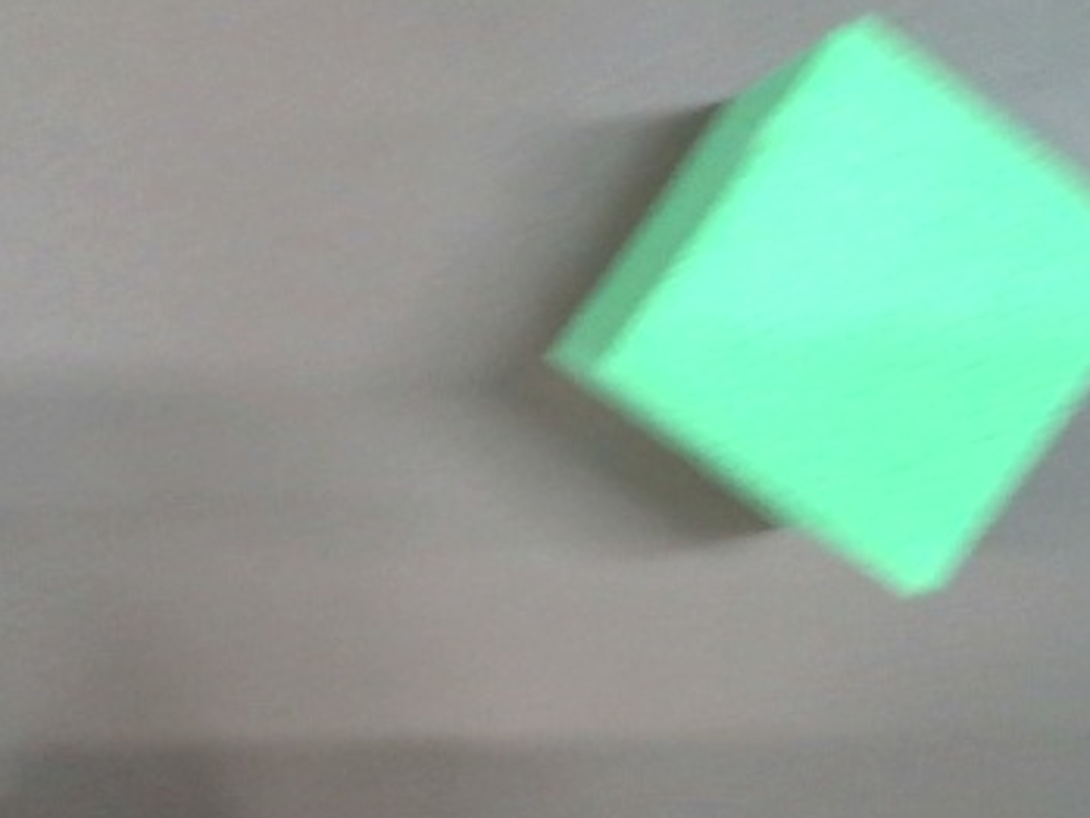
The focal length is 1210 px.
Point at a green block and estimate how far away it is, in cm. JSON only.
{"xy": [872, 295], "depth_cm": 17.6}
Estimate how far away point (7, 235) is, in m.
0.231
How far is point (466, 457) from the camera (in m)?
0.238
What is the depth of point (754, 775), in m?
0.247
